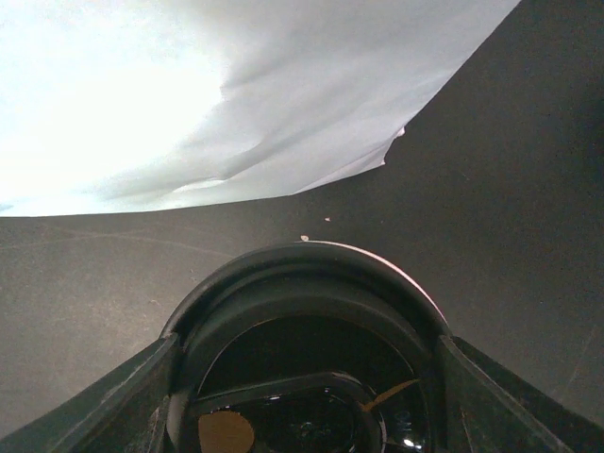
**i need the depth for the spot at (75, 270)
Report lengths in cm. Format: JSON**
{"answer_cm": 22.3}

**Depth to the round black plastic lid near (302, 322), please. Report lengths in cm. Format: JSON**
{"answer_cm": 8.8}

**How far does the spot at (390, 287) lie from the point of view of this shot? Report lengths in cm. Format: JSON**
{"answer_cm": 9.6}

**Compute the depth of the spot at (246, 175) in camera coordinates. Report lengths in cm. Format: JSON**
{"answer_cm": 12.1}

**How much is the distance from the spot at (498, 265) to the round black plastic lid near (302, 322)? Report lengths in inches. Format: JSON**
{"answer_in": 6.8}

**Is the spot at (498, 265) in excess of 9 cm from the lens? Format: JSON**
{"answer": true}

